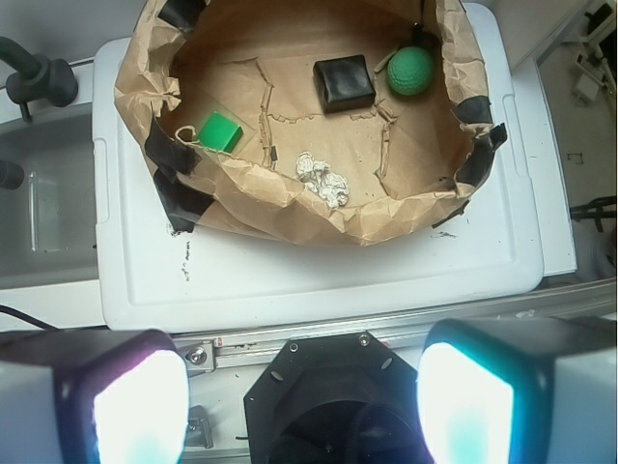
1. Give an estimate of the distance between the white worktop seen at [319, 271] and pixel [201, 166]. (in centimeters) Just the number.
14.9
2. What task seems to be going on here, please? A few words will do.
Picking objects from a paper bag
3. Which one is less deep in the scene, pixel [151, 189] or pixel [350, 236]?
pixel [350, 236]
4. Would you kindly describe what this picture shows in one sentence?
An open brown paper bag patched with black tape sits on a white plastic surface, holding a green ball, a green block, a black block and a crumpled silvery-white piece, with a gripper's glowing fingers at the bottom of the view.
5. Pixel [445, 207] is how far from the camera? (in centimeters) Just the number.
18.3
6. Along the viewing direction, how far away is the white worktop seen at [319, 271]? (in centimeters) Just the number.
28.7
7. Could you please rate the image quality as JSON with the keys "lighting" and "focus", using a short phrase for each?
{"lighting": "bright, with glowing overexposed patches at the bottom", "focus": "mostly clear, slightly soft"}
